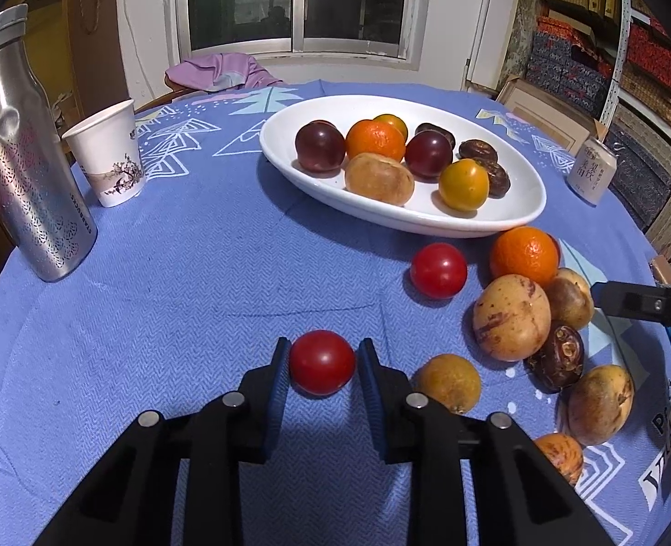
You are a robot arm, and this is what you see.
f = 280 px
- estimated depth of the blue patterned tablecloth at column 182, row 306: 136 mm
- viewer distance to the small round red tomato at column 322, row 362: 104 mm
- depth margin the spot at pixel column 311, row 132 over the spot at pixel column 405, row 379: 92 mm
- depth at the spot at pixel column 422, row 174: 210 mm
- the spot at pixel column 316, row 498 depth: 84 mm
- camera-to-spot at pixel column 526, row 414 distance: 108 mm
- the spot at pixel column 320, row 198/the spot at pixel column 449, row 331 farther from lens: The spot at pixel column 320, row 198
